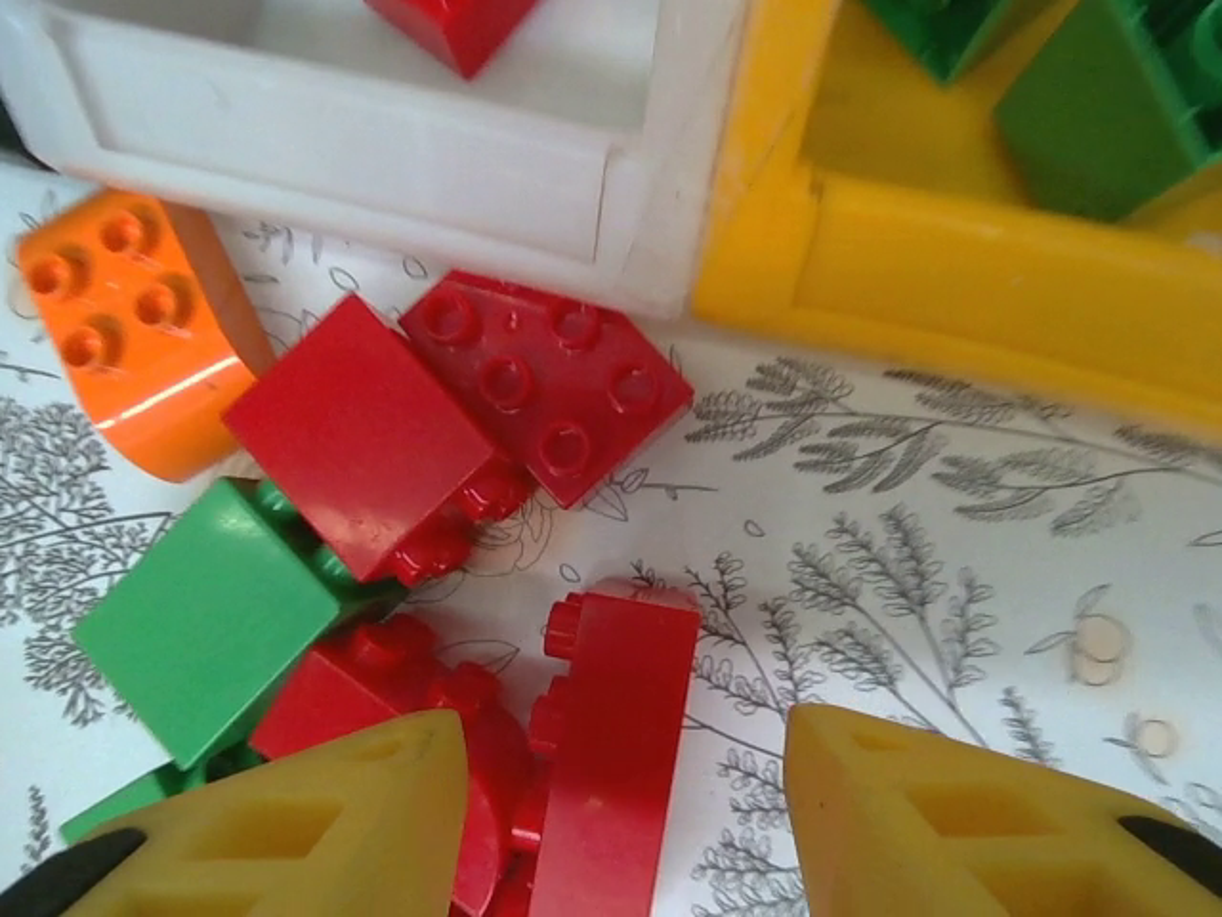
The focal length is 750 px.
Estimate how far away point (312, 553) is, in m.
0.13
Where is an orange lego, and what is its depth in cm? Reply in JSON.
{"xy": [138, 291], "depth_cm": 14.0}
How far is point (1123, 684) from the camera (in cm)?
14.0
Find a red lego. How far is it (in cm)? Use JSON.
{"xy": [384, 463], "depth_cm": 12.3}
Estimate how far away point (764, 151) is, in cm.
10.0
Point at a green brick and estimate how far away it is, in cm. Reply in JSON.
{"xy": [197, 639], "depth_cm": 12.3}
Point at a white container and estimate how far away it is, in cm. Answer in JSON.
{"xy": [558, 170], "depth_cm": 11.3}
